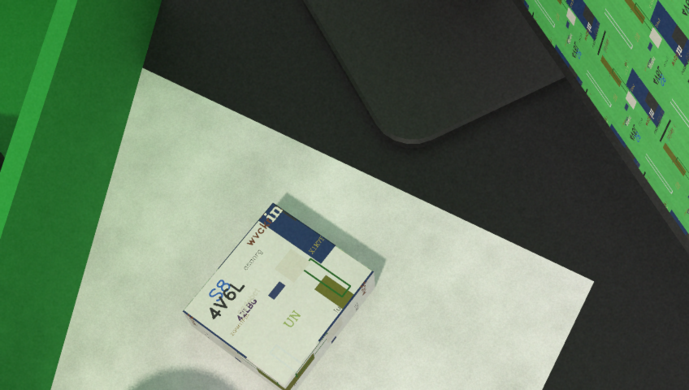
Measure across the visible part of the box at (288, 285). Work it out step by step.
Physical size ~ 8.4 cm
Edge pixels: (234, 357), (325, 238)
Size in pixels = sqrt((325 - 234)**2 + (357 - 238)**2) = 150 px
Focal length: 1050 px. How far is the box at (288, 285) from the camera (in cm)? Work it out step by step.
Depth = focal length * physical size / size in pixels = 1050 * 8.4 / 150 = 58.8 cm
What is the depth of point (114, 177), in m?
0.653
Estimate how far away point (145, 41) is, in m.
0.684
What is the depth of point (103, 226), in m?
0.640
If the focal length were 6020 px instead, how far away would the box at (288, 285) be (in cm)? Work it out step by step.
Depth = focal length * physical size / size in pixels = 6020 * 8.4 / 150 = 337.1 cm
